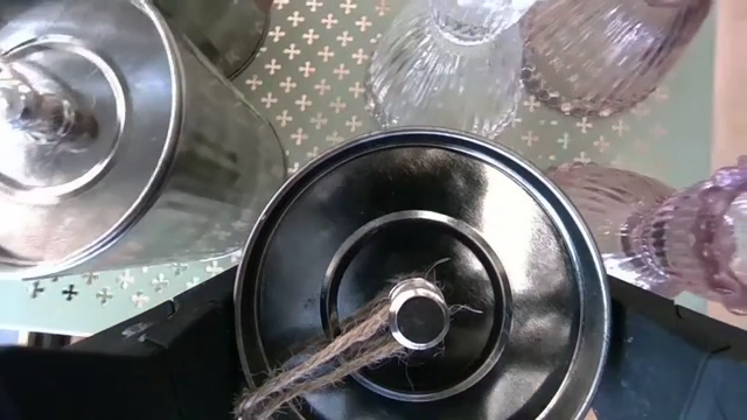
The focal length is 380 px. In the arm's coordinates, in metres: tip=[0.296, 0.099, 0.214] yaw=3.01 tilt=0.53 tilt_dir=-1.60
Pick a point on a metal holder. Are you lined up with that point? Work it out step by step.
Metal holder: at (421, 280)
Spot straight below the gripper: (411, 280)
Error right in the image ≈ 0.002 m
Error up in the image ≈ 0.000 m
Image right, in the arm's axes = (cos(yaw), sin(yaw)) = (cos(3.01), sin(3.01)) = (-0.991, 0.131)
Image up, in the arm's axes = (-sin(yaw), cos(yaw)) = (-0.131, -0.991)
Move = error right * image right + error up * image up = 0.002 * (-0.991, 0.131) + 0.000 * (-0.131, -0.991) = (-0.002, 0.000) m
New position = tip + move = (0.296, 0.099) + (-0.002, 0.000) = (0.294, 0.099) m
Length of the move = sqrt((-0.002)^2 + 0.000^2) = 0.002 m
Lined up (within 0.02 m)? 0.002 < 0.02, so yes
